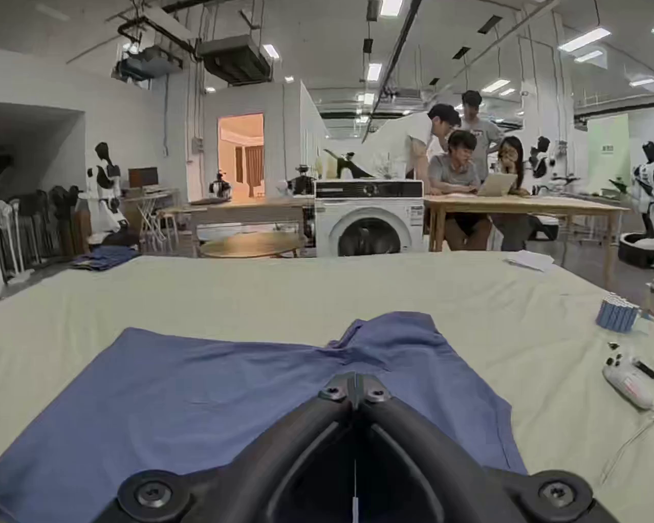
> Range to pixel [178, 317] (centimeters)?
61.1 centimeters
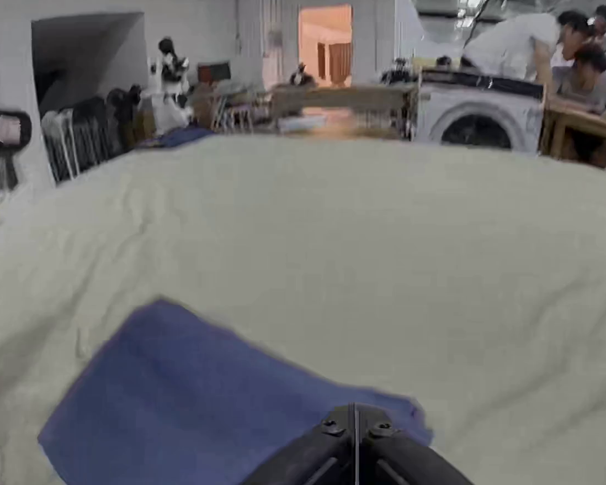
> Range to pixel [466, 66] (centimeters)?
157.7 centimeters
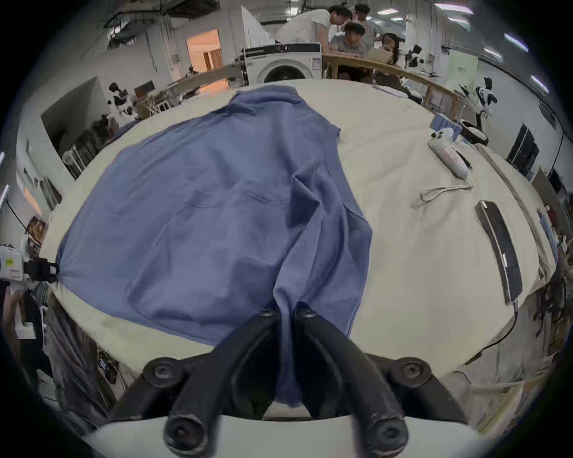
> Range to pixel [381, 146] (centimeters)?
22.5 centimeters
